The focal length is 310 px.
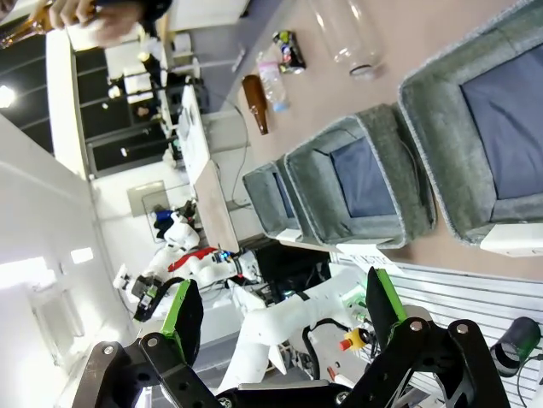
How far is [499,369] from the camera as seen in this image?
42.4 centimetres

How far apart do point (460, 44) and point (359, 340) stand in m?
1.00

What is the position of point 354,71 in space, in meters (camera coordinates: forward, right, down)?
(0.491, 0.143, -0.229)

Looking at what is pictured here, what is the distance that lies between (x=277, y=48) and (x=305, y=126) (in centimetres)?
23.3

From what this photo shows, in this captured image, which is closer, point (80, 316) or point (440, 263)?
point (440, 263)

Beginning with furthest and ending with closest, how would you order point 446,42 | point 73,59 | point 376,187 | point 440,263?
1. point 73,59
2. point 376,187
3. point 440,263
4. point 446,42

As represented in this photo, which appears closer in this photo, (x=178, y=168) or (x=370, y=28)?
(x=370, y=28)

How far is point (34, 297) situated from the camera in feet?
6.77

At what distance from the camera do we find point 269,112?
948mm

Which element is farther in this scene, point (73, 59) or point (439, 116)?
point (73, 59)

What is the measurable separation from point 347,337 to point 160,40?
10.905 ft

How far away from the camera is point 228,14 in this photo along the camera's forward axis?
8.728 feet

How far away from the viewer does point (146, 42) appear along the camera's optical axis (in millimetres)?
3203

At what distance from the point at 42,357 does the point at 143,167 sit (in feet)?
13.07

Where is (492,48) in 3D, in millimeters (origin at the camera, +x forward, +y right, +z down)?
(260, 254, -181)

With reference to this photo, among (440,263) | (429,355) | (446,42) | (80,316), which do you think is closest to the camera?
(429,355)

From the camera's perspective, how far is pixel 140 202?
5.30m

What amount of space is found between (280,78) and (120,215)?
516.9 centimetres

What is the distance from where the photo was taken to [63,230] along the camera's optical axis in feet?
11.16

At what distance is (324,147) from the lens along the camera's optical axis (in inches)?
26.28

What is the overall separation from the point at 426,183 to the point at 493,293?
31.0cm

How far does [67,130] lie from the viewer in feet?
13.77

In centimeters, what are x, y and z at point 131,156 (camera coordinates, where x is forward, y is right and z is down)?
(510.1, -247.4, -84.0)
